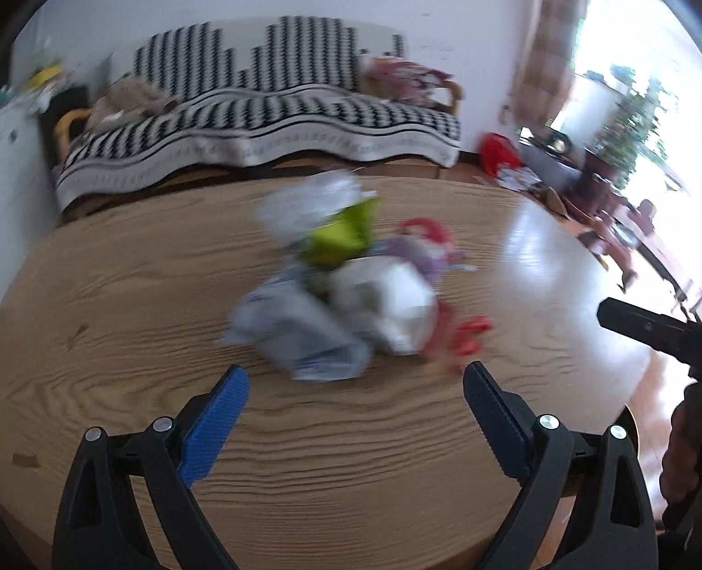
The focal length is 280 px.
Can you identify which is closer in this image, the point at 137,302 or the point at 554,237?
the point at 137,302

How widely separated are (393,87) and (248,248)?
1.160m

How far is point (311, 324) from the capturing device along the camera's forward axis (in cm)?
19.2

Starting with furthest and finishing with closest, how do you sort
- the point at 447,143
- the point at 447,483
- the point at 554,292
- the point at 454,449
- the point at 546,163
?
the point at 546,163, the point at 447,143, the point at 554,292, the point at 454,449, the point at 447,483

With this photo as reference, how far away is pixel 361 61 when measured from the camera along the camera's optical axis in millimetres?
1127

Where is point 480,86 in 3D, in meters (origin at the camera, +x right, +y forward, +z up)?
(0.994, 1.593, 1.538)

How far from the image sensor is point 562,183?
187.1 centimetres

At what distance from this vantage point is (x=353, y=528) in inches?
5.49

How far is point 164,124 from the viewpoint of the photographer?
26.92 inches

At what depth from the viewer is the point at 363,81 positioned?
1184 mm

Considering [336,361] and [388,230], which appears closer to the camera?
[336,361]

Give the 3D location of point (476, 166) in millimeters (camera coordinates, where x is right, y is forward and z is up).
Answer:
(1085, 2100, 1034)

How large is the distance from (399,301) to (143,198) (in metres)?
0.995

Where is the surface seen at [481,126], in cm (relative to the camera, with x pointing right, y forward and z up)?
(107.6, 186.6, 131.1)

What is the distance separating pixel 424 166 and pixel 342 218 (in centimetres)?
100.6

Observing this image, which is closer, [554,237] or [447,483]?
[447,483]

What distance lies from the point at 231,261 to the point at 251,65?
1284 mm

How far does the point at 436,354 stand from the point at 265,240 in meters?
0.239

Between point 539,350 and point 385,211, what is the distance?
295 millimetres

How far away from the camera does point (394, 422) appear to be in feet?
0.663

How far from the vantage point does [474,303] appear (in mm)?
304

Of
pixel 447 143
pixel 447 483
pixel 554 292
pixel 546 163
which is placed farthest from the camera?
pixel 546 163

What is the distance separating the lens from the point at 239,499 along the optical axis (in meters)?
0.143
